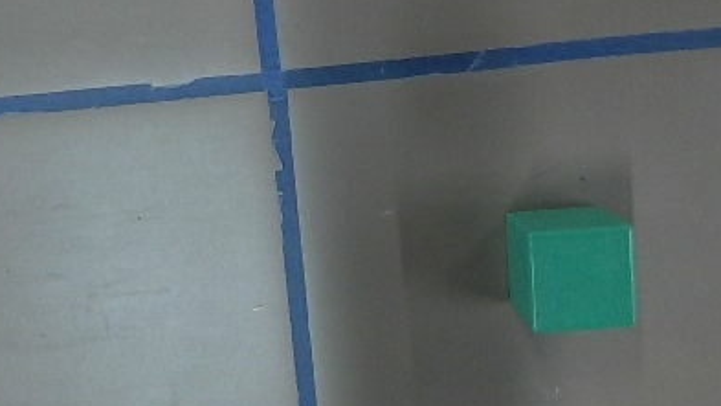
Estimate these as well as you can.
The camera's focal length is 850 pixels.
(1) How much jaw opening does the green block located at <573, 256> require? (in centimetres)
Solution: around 5.8 centimetres
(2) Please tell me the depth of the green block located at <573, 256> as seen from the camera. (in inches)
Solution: around 15.6 inches
